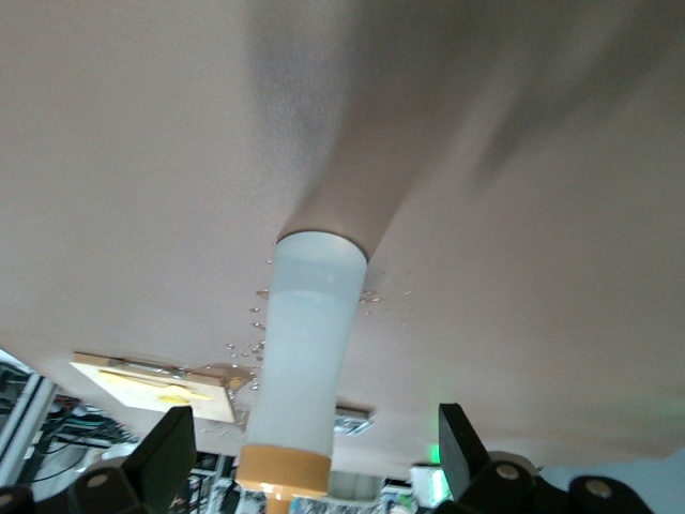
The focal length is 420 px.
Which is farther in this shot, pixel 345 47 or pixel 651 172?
pixel 651 172

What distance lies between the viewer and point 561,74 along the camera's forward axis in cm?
17.3

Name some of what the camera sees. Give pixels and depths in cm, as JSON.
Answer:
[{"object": "bottle", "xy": [307, 353], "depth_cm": 25.7}]

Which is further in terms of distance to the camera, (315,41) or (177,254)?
(177,254)

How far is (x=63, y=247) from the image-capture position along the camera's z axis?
35.7 centimetres

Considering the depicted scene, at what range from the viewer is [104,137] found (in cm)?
23.6

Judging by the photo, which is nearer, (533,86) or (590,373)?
(533,86)

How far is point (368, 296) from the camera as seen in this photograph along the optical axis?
366 millimetres

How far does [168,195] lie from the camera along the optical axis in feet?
0.904

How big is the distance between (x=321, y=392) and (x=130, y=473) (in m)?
0.149

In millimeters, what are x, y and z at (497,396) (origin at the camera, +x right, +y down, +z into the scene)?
(218, 197, 589)

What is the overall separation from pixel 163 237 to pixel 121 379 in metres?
0.481

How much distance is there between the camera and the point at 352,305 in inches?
11.53

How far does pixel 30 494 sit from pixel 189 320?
38.2 centimetres

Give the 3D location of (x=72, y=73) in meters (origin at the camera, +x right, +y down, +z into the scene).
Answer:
(-0.134, -0.091, 0.201)

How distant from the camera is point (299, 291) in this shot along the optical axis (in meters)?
0.275

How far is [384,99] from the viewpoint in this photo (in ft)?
0.636

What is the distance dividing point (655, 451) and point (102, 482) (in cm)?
98.7
